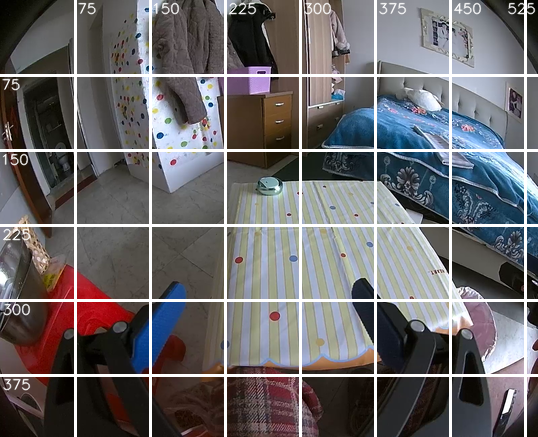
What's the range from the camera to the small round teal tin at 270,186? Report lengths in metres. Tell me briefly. 0.533 m.
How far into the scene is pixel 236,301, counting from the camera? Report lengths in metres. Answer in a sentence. It's 0.313 m away.
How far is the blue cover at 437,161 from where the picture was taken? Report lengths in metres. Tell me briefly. About 0.489 m.
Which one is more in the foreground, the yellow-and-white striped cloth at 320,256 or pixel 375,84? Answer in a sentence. That would be the yellow-and-white striped cloth at 320,256.
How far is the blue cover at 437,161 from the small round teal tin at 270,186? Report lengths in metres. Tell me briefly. About 0.567 m apart.
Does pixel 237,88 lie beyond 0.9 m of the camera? Yes.
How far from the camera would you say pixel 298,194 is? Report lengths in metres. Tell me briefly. Estimated at 0.541 m.
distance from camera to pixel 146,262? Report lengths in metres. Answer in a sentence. It's 0.954 m away.
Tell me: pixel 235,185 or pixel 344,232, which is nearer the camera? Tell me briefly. Pixel 344,232.
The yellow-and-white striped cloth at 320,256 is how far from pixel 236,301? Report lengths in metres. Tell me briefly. ~0.172 m
